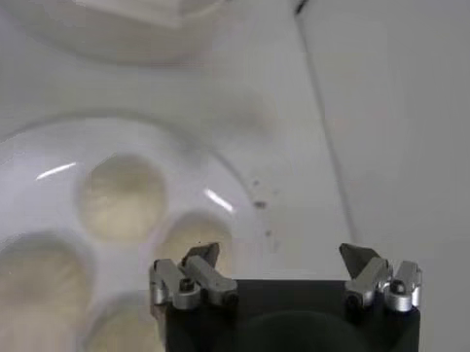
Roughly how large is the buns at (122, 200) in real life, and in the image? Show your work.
True size ~ 8.9 cm
Opposite edges: (122, 155), (122, 242)
Size in pixels = 242 - 155 = 87 px
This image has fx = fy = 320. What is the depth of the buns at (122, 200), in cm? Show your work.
Depth = focal length * true size / size in pixels = 320 * 8.9 / 87 = 32.7 cm
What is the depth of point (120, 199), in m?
0.323
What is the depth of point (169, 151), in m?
0.352
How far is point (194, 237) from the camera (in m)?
0.351
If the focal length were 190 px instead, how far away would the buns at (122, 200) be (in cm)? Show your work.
Depth = focal length * true size / size in pixels = 190 * 8.9 / 87 = 19.4 cm
